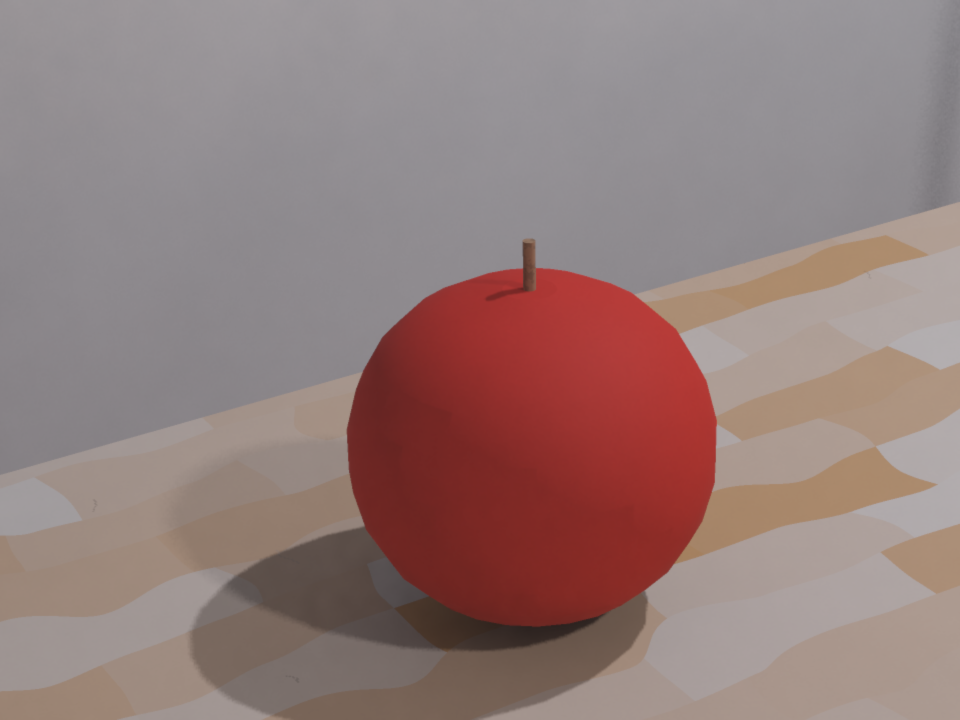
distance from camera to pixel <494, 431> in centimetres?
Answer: Approximately 40.6 centimeters
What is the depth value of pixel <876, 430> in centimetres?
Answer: Approximately 52.0 centimeters
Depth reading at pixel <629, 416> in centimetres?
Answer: Approximately 41.0 centimeters
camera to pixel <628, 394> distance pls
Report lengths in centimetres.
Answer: Approximately 41.1 centimeters
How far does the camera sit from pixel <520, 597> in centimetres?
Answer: Approximately 41.8 centimeters
